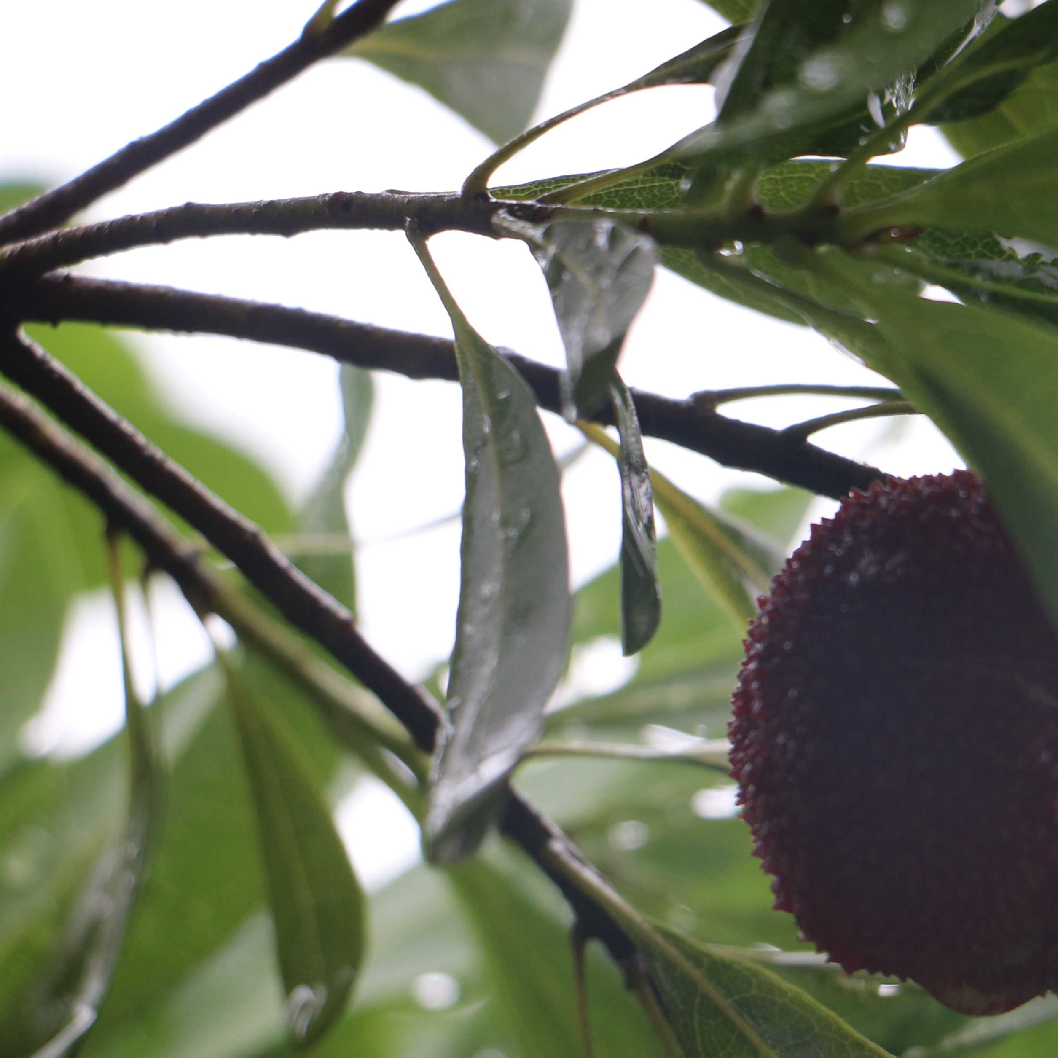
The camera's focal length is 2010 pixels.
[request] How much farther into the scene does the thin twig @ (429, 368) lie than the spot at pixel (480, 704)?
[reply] 2.4 centimetres
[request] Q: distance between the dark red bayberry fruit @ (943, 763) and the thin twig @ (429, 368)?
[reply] 3.5 centimetres
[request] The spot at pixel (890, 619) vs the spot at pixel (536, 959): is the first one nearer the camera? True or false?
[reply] true
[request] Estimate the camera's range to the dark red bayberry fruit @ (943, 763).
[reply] 9.1 centimetres
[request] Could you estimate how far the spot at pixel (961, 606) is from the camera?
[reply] 9.1 centimetres
